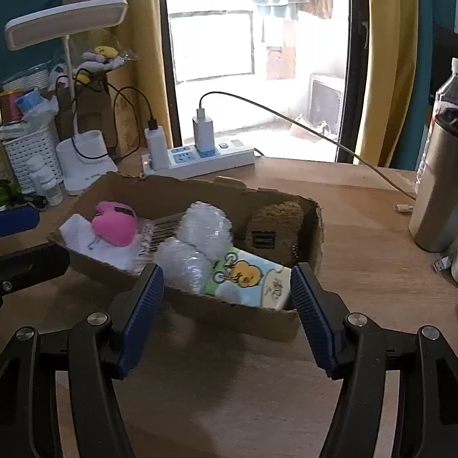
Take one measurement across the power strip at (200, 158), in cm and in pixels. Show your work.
Physical size ~ 19.0 cm
Edge pixels: (143, 170), (253, 148)
Size in pixels = sqrt((253 - 143)**2 + (170 - 148)**2) = 112 px
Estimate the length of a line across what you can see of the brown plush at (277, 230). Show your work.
Physical size ~ 5.1 cm
Edge pixels: (246, 226), (297, 234)
Size in pixels = sqrt((297 - 246)**2 + (234 - 226)**2) = 52 px
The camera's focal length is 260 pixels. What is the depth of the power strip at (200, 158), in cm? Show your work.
Distance = focal length * physical size / size in pixels = 260 * 19.0 / 112 = 44.1 cm
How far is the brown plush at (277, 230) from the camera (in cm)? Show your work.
Distance = focal length * physical size / size in pixels = 260 * 5.1 / 52 = 25.5 cm
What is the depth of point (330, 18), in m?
1.227
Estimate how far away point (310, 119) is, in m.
1.996
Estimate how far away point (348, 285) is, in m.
0.245
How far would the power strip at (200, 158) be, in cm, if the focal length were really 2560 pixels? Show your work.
Distance = focal length * physical size / size in pixels = 2560 * 19.0 / 112 = 434.3 cm
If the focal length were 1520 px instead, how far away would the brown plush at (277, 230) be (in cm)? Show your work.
Distance = focal length * physical size / size in pixels = 1520 * 5.1 / 52 = 149.1 cm
